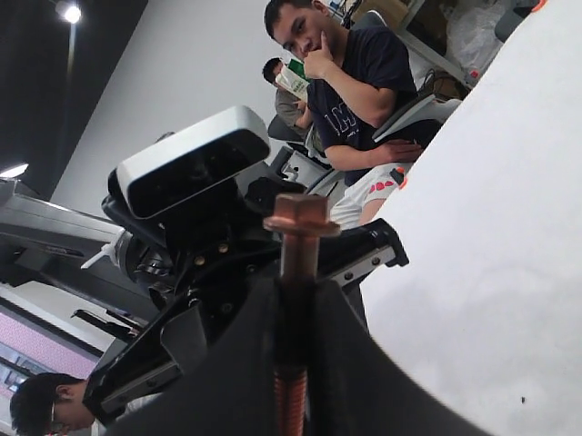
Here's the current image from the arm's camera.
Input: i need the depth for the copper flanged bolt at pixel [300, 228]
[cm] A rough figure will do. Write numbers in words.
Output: ten centimetres
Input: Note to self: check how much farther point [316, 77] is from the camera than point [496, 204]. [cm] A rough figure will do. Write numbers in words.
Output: ninety-eight centimetres
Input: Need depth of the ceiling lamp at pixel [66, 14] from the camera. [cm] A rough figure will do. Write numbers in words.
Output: three hundred thirty-eight centimetres
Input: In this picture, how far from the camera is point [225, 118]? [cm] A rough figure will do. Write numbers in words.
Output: seventeen centimetres
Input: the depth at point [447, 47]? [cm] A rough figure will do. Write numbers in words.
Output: two hundred forty-seven centimetres
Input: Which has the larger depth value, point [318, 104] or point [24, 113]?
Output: point [24, 113]
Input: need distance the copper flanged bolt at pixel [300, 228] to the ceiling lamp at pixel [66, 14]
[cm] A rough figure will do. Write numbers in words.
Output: three hundred ninety-seven centimetres
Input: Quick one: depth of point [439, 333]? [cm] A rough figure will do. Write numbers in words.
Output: thirty-nine centimetres
